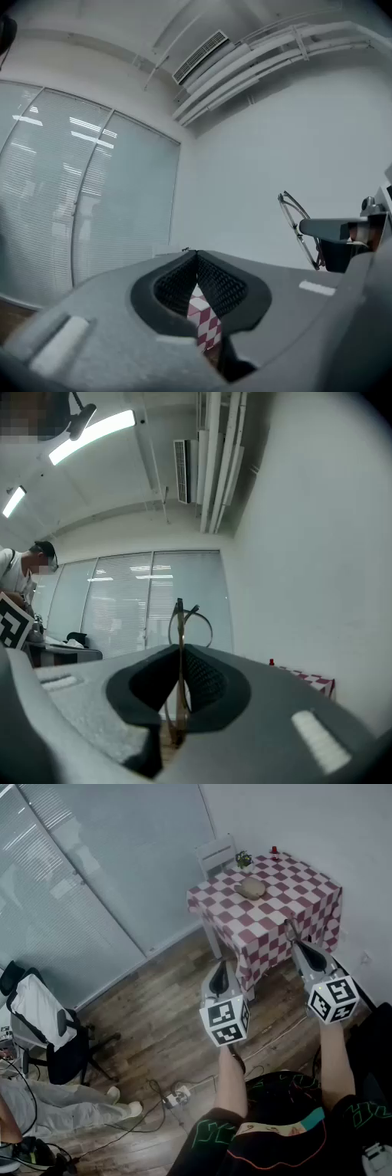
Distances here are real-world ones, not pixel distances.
What distance separates pixel (218, 646) from pixel (149, 530)?
217cm
Looking at this photo, would you say pixel (280, 624) is nearer to the camera than pixel (218, 646)?
yes
Which of pixel (149, 530) and pixel (219, 636) is at the front, depth-wise?
pixel (219, 636)
What's the camera depth reading for pixel (109, 608)?
139cm
What's the depth to pixel (187, 484)?
123cm
What's the camera's distance to pixel (95, 627)?
127cm
How far is pixel (95, 627) located from pixel (280, 624)?
225cm
Not the pixel distance, the real one: how far is pixel (109, 608) from pixel (187, 484)?
203cm
